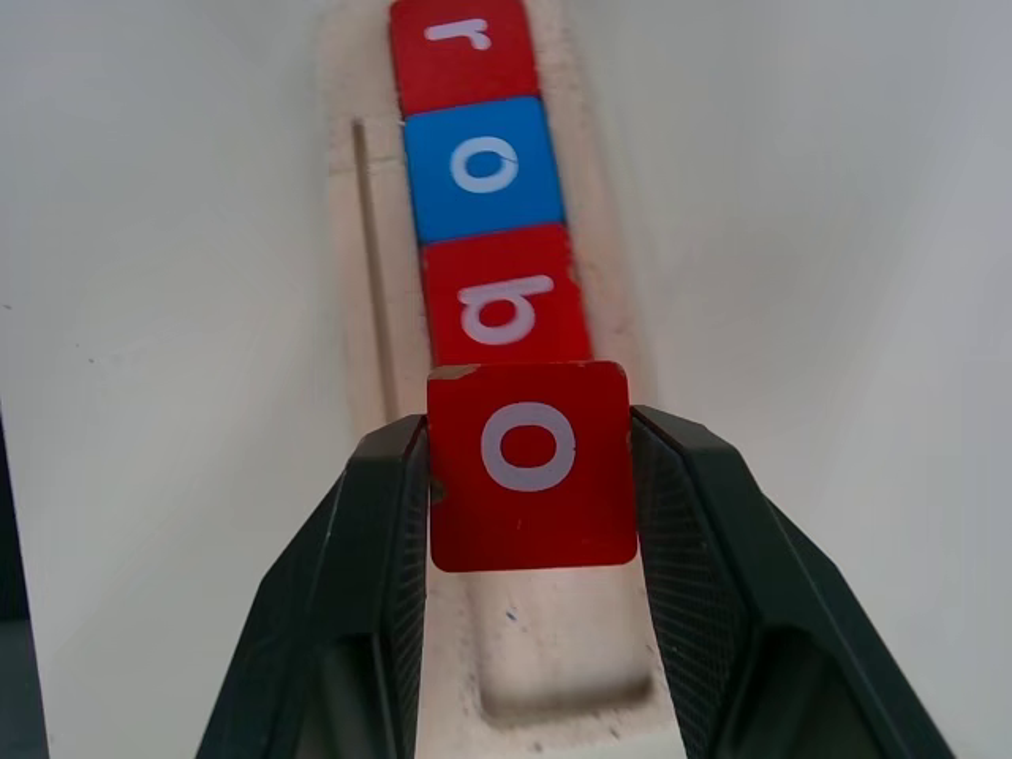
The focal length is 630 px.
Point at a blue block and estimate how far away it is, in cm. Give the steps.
Location: (494, 146)
Edges: (410, 180), (552, 157)
Span in pixels = √((552 − 410)² + (180 − 157)²) = 144 px
Actual span ≈ 3.0 cm
Distance = focal length × actual span / span in pixels = 630 × 3.0 / 144 = 13.1 cm
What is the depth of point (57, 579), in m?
0.14
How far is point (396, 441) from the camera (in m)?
0.09
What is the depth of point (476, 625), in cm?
12.3
